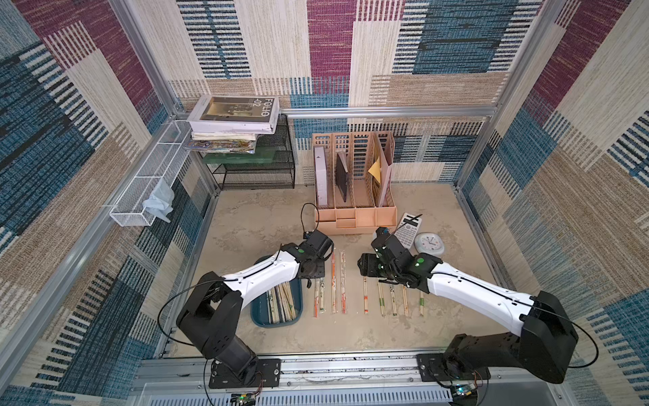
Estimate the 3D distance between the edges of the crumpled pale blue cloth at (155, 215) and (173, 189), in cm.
10.3
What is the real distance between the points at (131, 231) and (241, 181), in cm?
55.9
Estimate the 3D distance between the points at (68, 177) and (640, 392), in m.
1.340
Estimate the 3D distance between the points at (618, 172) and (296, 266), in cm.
76.5
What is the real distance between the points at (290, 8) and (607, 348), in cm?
120.0
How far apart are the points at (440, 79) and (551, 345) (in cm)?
82.7
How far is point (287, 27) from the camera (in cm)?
75.4
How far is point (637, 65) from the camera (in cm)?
54.4
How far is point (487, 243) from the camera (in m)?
1.073
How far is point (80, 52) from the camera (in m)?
0.597
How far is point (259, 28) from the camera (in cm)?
75.8
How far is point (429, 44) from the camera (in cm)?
80.4
